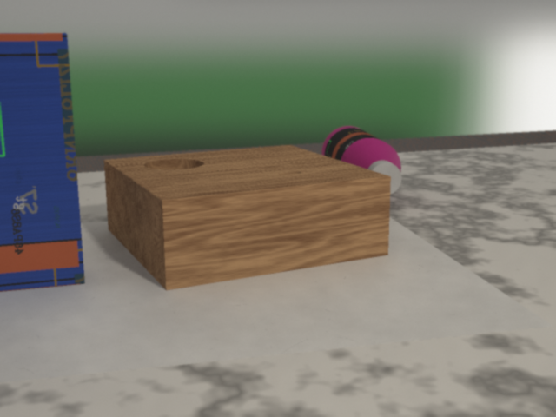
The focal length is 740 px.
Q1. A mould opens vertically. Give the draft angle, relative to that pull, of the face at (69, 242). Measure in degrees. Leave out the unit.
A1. 0

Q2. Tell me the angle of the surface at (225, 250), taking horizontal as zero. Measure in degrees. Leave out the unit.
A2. 90

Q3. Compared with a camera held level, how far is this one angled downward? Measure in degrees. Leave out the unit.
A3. 14

